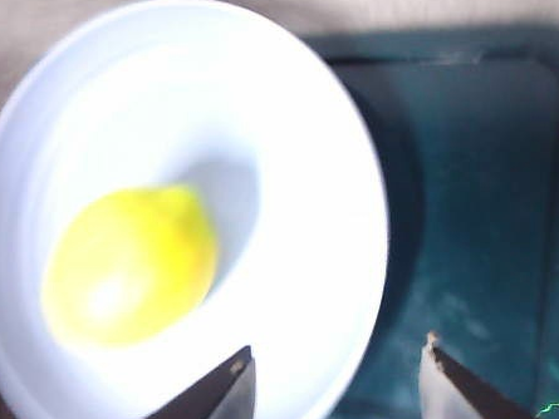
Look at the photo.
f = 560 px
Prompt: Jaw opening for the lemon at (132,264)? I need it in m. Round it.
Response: Approx. 0.06 m

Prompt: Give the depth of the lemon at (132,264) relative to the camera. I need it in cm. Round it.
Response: Approx. 20 cm

